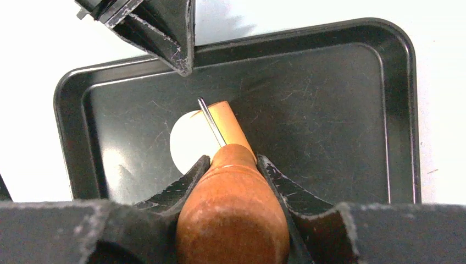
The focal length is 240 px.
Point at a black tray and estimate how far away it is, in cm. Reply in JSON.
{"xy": [314, 82], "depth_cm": 22.2}
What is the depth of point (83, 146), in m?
0.266
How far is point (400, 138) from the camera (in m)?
0.203
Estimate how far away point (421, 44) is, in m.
0.204
